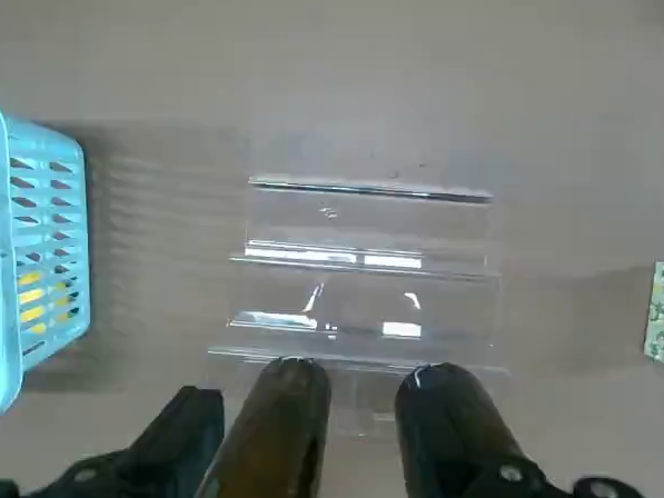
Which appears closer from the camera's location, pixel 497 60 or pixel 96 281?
pixel 497 60

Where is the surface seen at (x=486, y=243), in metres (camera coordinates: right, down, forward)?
(0.191, -0.006, 0.525)

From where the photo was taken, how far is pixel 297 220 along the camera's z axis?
53.4 centimetres

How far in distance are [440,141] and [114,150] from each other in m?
0.399

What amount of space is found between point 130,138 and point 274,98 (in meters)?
0.184

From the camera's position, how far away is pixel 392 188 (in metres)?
0.523

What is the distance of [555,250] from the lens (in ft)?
1.708

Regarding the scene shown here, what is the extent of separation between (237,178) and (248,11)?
0.634 feet

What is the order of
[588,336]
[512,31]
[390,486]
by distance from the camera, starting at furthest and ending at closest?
[390,486], [588,336], [512,31]

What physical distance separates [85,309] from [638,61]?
28.84 inches

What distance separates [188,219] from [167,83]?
164 mm

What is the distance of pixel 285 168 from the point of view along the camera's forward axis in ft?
1.732

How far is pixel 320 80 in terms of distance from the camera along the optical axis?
0.514 meters

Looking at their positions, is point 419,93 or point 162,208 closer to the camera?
point 419,93

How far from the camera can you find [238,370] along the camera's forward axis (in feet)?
1.844

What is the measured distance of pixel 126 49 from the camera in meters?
0.523

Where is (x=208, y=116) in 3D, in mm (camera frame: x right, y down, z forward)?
(-149, -160, 526)

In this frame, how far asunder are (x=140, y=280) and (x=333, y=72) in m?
0.353

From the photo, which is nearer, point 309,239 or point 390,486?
point 309,239

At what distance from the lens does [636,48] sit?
489 millimetres

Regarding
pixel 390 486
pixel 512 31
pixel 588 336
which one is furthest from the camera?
pixel 390 486

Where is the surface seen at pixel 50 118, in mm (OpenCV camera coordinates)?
(-345, -160, 538)

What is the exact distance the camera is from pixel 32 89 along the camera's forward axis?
0.535 meters
